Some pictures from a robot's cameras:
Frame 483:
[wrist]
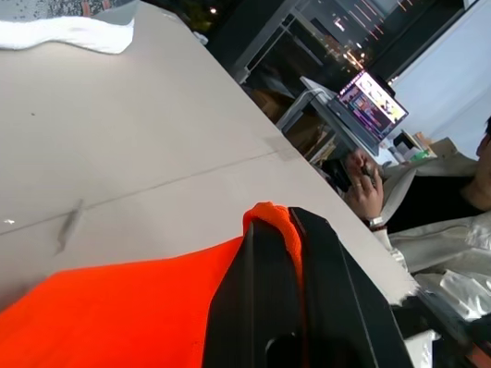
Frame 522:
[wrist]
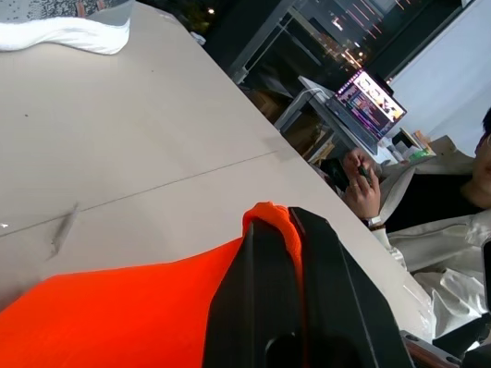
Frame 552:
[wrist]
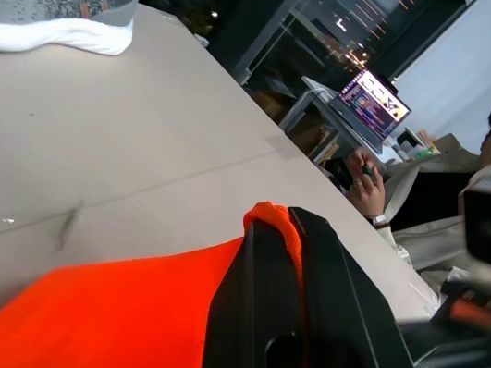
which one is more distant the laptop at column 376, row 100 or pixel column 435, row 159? the laptop at column 376, row 100
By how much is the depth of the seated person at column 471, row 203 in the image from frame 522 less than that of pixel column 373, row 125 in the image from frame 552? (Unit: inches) 25.0 in
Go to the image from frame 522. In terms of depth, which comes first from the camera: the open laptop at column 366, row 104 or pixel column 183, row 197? pixel column 183, row 197
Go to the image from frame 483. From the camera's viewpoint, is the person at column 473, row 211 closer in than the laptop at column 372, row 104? yep
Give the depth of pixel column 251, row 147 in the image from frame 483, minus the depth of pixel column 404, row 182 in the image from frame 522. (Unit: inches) -16.0 in
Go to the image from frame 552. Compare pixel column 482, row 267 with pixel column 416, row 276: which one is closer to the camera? pixel column 482, row 267
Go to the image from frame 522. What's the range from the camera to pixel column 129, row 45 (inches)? around 20.8 in
